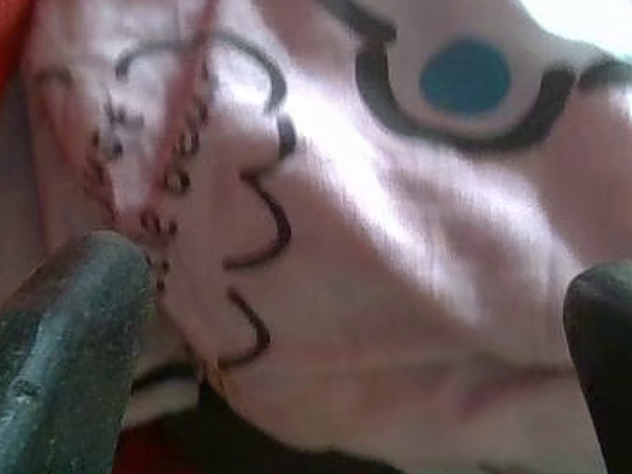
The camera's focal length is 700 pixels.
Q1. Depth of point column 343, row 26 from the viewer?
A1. Point column 343, row 26 sits about 21.7 centimeters away.

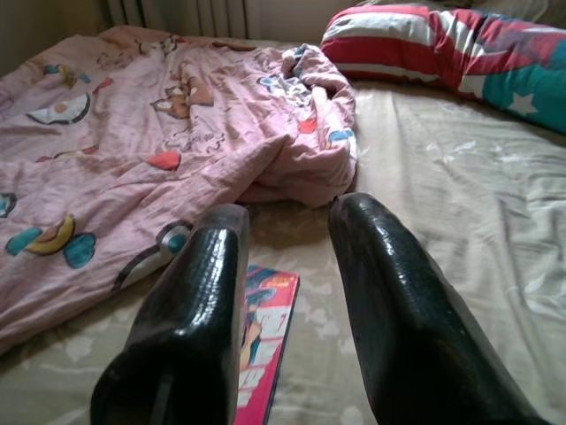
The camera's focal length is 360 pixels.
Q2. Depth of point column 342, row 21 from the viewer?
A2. Point column 342, row 21 sits about 107.1 centimeters away.

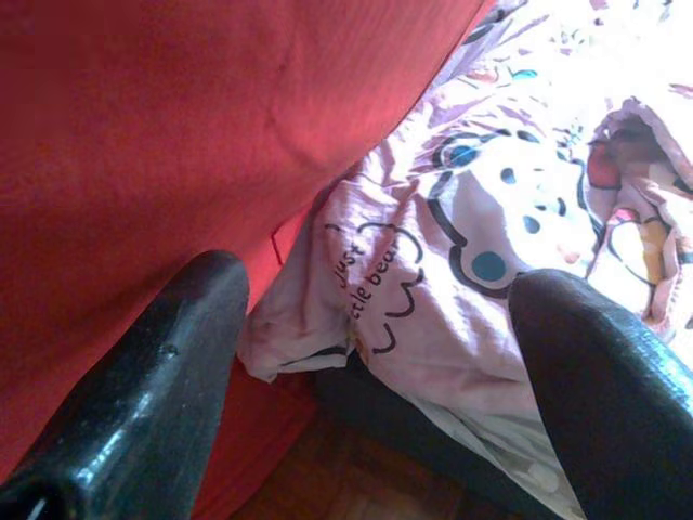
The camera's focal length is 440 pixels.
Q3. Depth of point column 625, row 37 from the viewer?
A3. Point column 625, row 37 sits about 59.7 centimeters away.

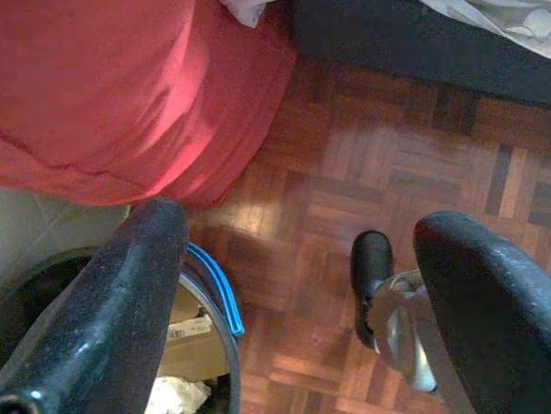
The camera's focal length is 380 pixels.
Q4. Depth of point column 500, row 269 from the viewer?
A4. Point column 500, row 269 sits about 6.9 centimeters away.

